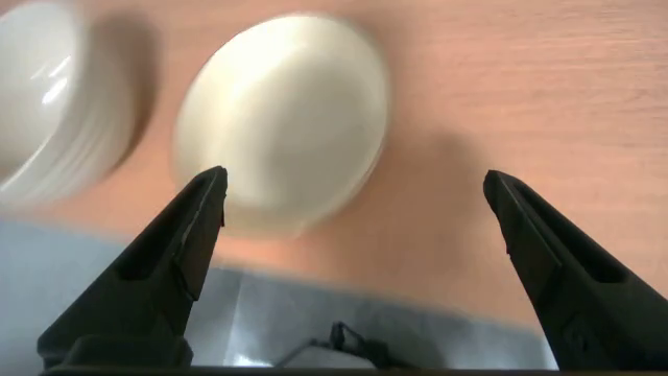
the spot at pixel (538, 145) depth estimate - 171 mm
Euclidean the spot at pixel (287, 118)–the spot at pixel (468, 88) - 112 mm
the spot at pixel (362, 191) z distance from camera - 198 mm
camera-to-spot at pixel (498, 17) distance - 194 mm
